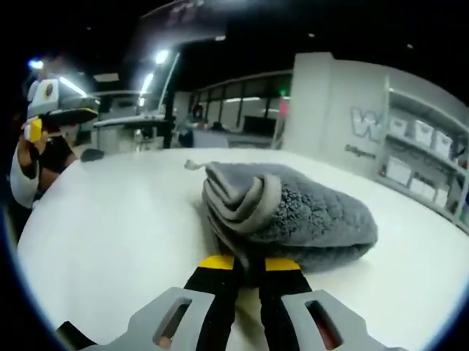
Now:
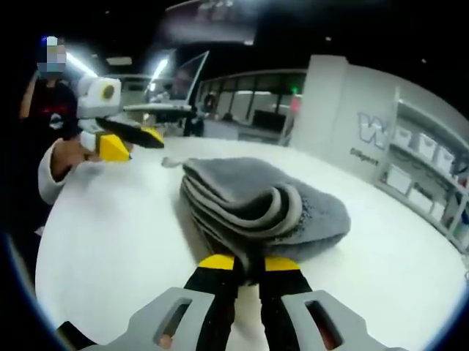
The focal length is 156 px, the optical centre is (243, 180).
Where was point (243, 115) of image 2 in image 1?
[233, 123]
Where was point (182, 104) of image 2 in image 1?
[153, 114]
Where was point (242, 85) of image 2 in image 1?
[230, 92]
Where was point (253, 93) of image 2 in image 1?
[241, 99]
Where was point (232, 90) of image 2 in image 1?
[220, 98]
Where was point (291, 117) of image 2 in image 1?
[281, 120]
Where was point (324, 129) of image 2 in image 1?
[316, 128]
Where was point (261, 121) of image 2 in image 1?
[251, 127]
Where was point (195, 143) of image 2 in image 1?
[172, 156]
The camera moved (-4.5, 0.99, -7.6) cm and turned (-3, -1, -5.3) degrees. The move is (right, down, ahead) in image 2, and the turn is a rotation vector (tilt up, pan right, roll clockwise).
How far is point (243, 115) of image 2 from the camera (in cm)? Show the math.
Same point in image 1: (233, 123)
Lens distortion: small
With the camera's turn undone = (233, 123) rotated by (3, 1, 5.3) degrees = (241, 113)
Disparity in x = 241 − 243 = -2 px, too small to triangulate
Estimated depth ≈ 425.9 cm
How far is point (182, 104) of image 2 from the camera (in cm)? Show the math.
Same point in image 1: (153, 114)
Lens distortion: too large to triangulate
Estimated depth ≈ 53.0 cm
